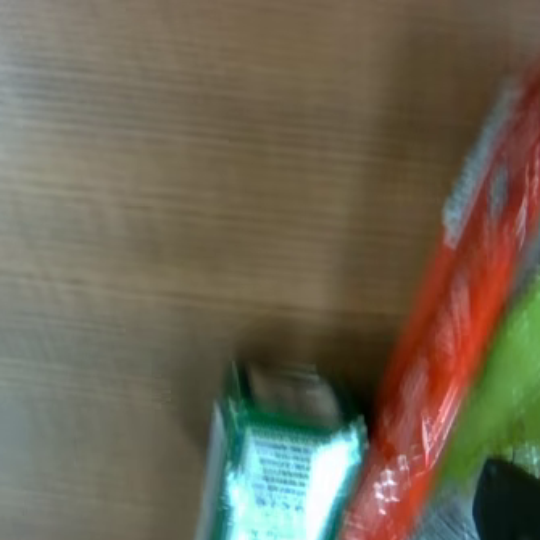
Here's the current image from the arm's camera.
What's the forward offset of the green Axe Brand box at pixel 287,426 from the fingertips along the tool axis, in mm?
24 mm
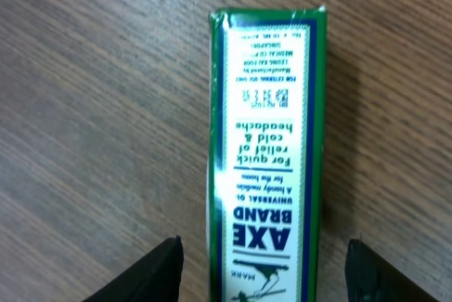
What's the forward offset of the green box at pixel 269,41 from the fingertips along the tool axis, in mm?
9 mm
